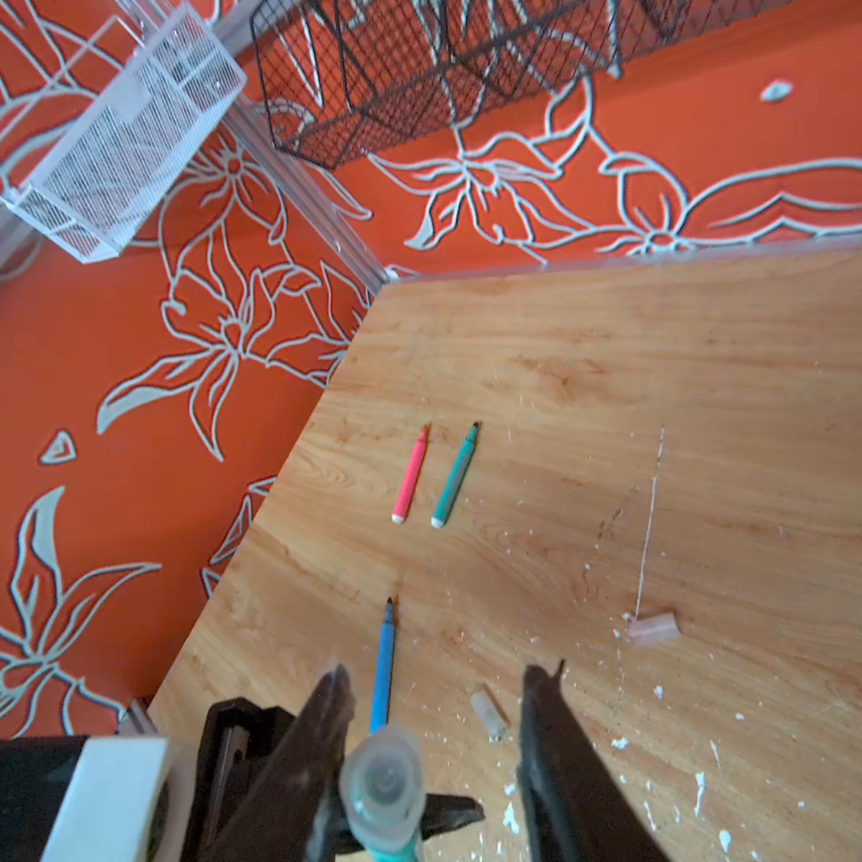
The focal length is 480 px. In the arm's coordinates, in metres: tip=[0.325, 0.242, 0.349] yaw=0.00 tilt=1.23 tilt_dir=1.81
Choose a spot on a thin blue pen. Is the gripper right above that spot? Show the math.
Thin blue pen: pixel (383, 665)
Going straight down, the gripper lands at: (719, 795)
Offset right in the picture ~ -0.266 m
Offset up in the picture ~ 0.107 m
Picture right, in the arm's axes = (cos(yaw), sin(yaw)) = (cos(0.00), sin(0.00)) = (1.000, 0.000)
Picture up, in the arm's axes = (-sin(yaw), cos(yaw)) = (0.000, 1.000)
Move = offset right * picture right + offset up * picture up = -0.266 * (1.000, 0.000) + 0.107 * (0.000, 1.000) = (-0.266, 0.107) m
Target = tip + move = (0.325, 0.242) + (-0.266, 0.107) = (0.059, 0.349) m
Distance to move = sqrt((-0.266)**2 + 0.107**2) = 0.287 m
Lined up (within 0.02 m)? 0.287 >= 0.02, so no
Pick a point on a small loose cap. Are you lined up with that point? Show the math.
Small loose cap: pixel (490, 713)
Going straight down, the gripper lands at: (719, 795)
Offset right in the picture ~ -0.157 m
Offset up in the picture ~ 0.058 m
Picture right, in the arm's axes = (cos(yaw), sin(yaw)) = (cos(0.00), sin(0.00)) = (1.000, 0.000)
Picture up, in the arm's axes = (-sin(yaw), cos(yaw)) = (0.000, 1.000)
Move = offset right * picture right + offset up * picture up = -0.157 * (1.000, 0.000) + 0.058 * (0.000, 1.000) = (-0.157, 0.058) m
Target = tip + move = (0.325, 0.242) + (-0.157, 0.058) = (0.168, 0.300) m
Distance to move = sqrt((-0.157)**2 + 0.058**2) = 0.167 m
Lined up (within 0.02 m)? 0.167 >= 0.02, so no
